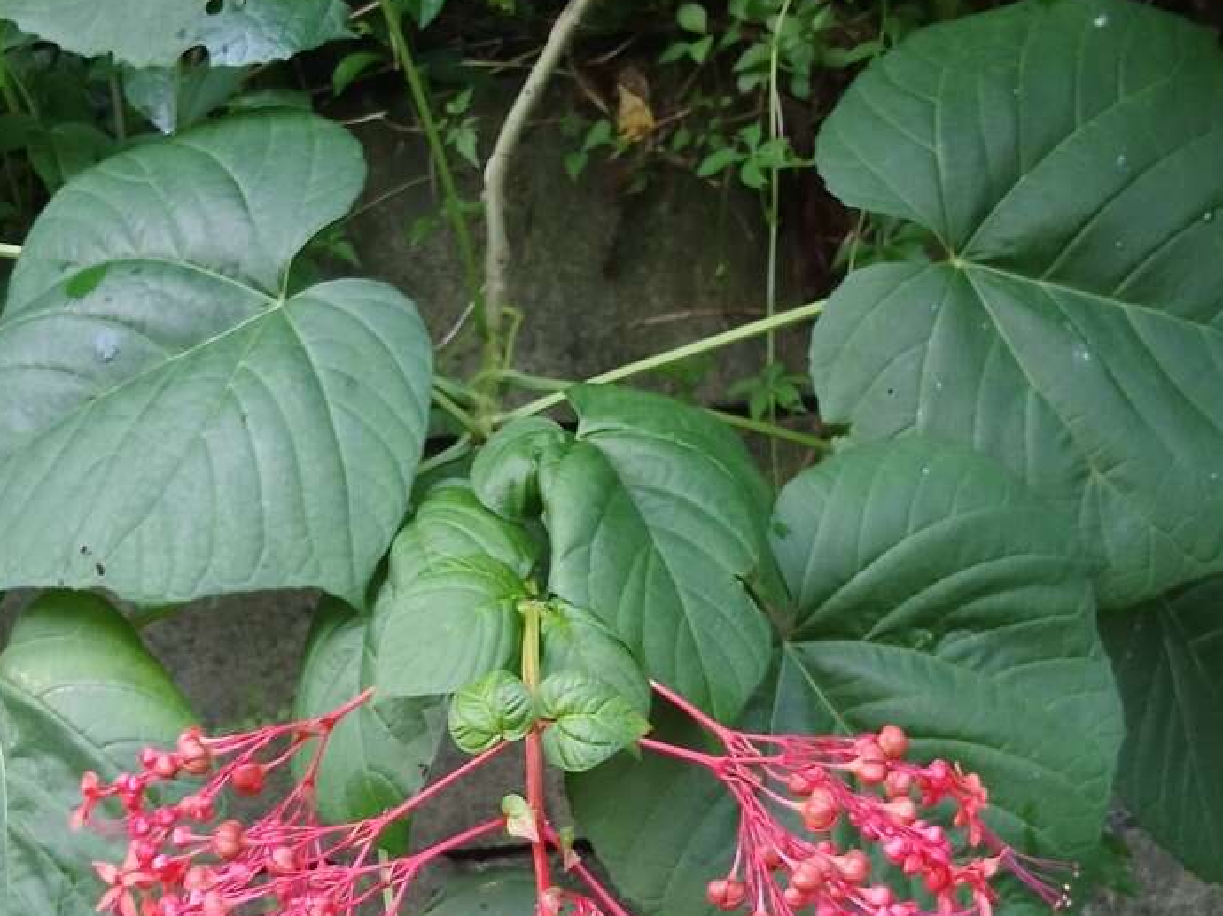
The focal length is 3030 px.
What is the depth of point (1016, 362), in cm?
147.4
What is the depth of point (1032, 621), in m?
1.395
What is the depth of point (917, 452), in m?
1.424
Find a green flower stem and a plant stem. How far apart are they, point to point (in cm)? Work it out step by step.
Green flower stem: pixel (672, 357), depth: about 153.5 cm
Plant stem: pixel (502, 167), depth: about 167.3 cm
Offset in the image plane: about 15.3 cm
Depth offset = 167.3 - 153.5 = 13.8 cm
Total distance = sqrt(offset in the image plane^2 + depth offset^2) = sqrt(15.3^2 + 13.8^2) = 20.6 cm
